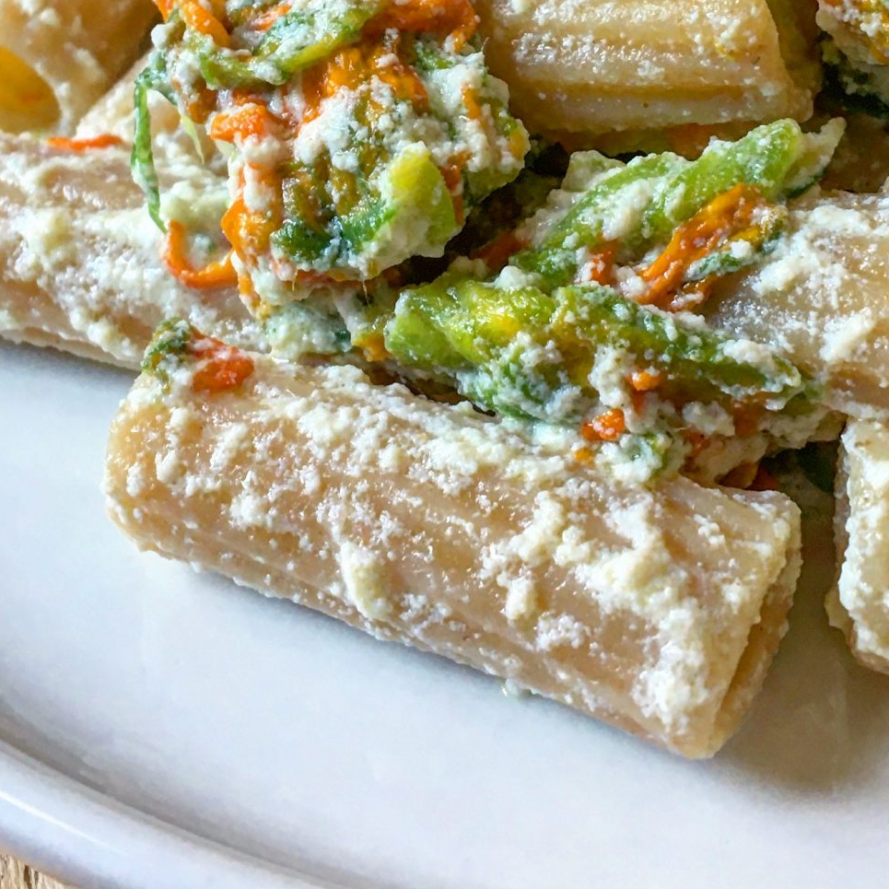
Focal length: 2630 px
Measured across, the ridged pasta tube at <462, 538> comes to 17 mm.
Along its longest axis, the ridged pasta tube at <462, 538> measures 49 mm.
